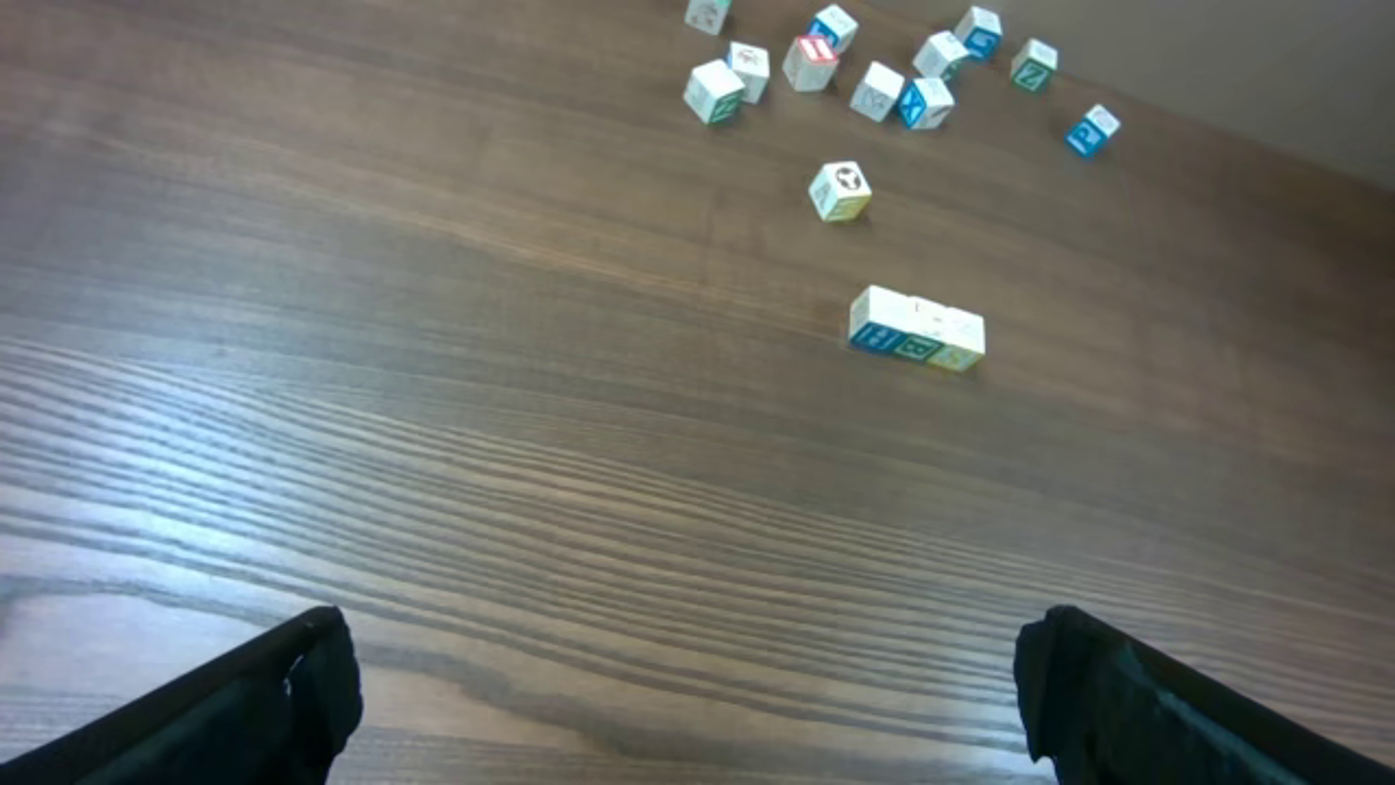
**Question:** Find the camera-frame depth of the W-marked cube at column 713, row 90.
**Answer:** about 520mm

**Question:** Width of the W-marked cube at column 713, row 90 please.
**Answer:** about 46mm

